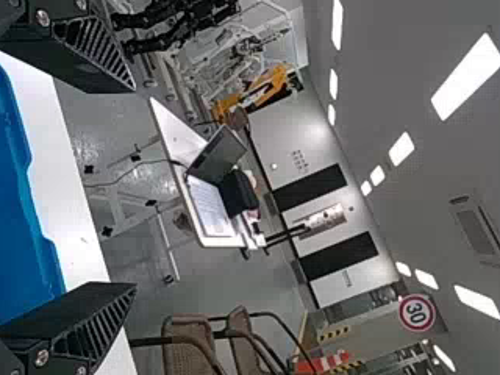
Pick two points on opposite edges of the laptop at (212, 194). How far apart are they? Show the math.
Actual span ≈ 39.2 cm
Endpoints: (207, 235), (221, 127)
Apparent span = √((221 - 207)² + (235 - 127)²) = 109 px
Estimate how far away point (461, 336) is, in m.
6.133
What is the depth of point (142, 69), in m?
3.543
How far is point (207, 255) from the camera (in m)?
3.331
